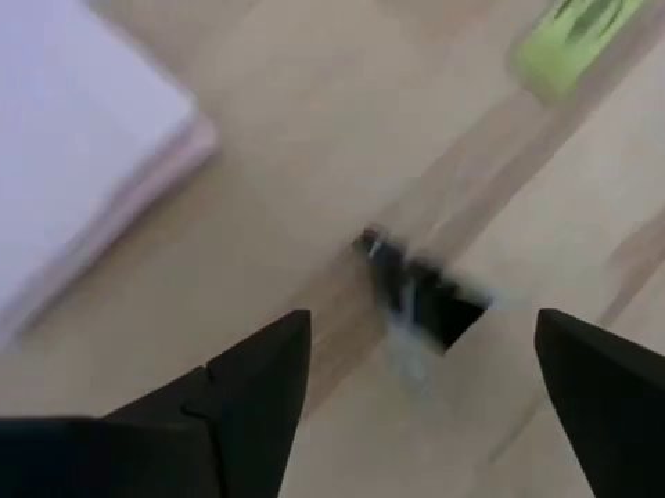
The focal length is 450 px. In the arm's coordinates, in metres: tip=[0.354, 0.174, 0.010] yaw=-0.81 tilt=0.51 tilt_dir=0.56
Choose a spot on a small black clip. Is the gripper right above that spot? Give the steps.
Small black clip: at (417, 299)
Where the gripper would land: (412, 325)
Error right in the picture ≈ 0.001 m
Error up in the picture ≈ 0.007 m
Picture right, in the arm's axes = (cos(yaw), sin(yaw)) = (cos(-0.81), sin(-0.81)) = (0.689, -0.724)
Picture up, in the arm's axes = (-sin(yaw), cos(yaw)) = (0.724, 0.689)
Move = error right · picture right + error up · picture up = 0.001 · (0.689, -0.724) + 0.007 · (0.724, 0.689) = (0.006, 0.004) m
Target = tip + move = (0.354, 0.174) + (0.006, 0.004) = (0.360, 0.178) m
Distance to move = √(0.006² + 0.004²) = 0.007 m
Lined up (within 0.02 m)? 0.007 < 0.02, so yes
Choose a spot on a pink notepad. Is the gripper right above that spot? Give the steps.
Pink notepad: at (46, 152)
Where the gripper would land: (412, 325)
Error right in the picture ≈ -0.090 m
Error up in the picture ≈ 0.040 m
Picture right, in the arm's axes = (cos(yaw), sin(yaw)) = (cos(-0.81), sin(-0.81)) = (0.689, -0.724)
Picture up, in the arm's axes = (-sin(yaw), cos(yaw)) = (0.724, 0.689)
Move = error right · picture right + error up · picture up = -0.090 · (0.689, -0.724) + 0.040 · (0.724, 0.689) = (-0.033, 0.093) m
Target = tip + move = (0.354, 0.174) + (-0.033, 0.093) = (0.321, 0.267) m
Distance to move = √((-0.033)² + 0.093²) = 0.099 m
Lined up (within 0.02 m)? 0.099 ≥ 0.02, so no
